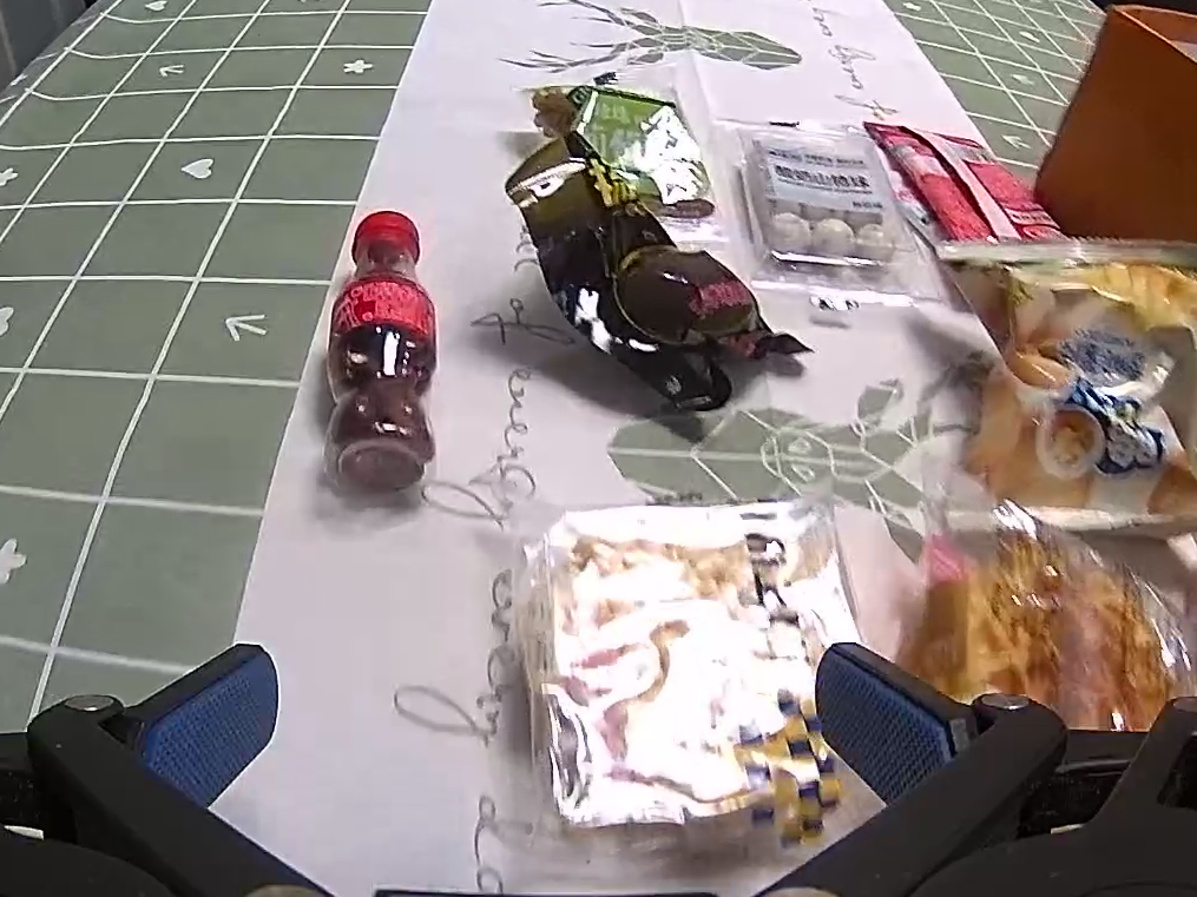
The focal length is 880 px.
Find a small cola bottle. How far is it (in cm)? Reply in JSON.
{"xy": [381, 354], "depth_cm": 23.0}
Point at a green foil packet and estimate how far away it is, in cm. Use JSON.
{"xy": [637, 127], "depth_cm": 31.3}
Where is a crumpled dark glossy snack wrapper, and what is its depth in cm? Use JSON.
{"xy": [637, 271], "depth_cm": 25.0}
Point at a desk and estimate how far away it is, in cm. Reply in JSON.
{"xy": [93, 223], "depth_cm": 30.0}
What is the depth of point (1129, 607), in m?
0.187
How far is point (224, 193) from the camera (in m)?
0.315
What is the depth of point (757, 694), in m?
0.180
